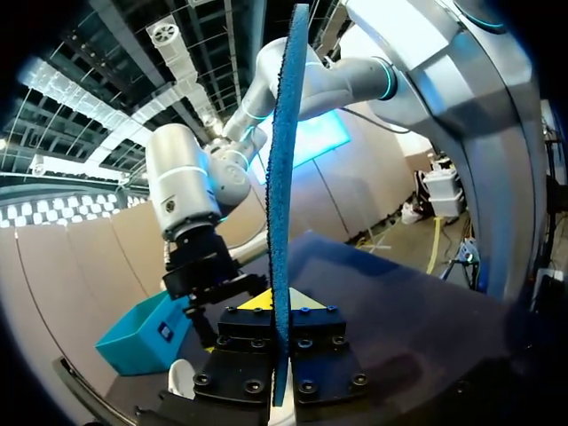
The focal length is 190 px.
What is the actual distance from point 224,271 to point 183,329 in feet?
1.653

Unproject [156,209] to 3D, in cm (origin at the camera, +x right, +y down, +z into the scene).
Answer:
(-17.3, -1.2, 21.7)

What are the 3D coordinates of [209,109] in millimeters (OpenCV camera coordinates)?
(-2126, -3116, 4479)

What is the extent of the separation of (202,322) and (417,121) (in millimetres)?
600

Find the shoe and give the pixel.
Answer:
(181, 377)

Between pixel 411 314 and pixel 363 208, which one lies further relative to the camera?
pixel 363 208

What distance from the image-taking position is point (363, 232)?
7.628ft

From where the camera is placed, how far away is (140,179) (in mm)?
5383

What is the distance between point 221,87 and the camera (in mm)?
4305

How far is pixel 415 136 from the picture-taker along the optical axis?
6.625 feet

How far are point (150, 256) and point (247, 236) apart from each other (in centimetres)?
139.4

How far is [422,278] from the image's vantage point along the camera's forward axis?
0.282 metres

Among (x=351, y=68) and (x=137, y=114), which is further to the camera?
(x=137, y=114)

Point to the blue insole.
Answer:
(283, 177)

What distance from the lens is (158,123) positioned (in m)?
3.915

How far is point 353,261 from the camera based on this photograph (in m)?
0.504

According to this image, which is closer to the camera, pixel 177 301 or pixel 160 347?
pixel 160 347

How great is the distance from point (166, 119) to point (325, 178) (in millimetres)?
4884

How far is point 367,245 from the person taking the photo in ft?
6.807
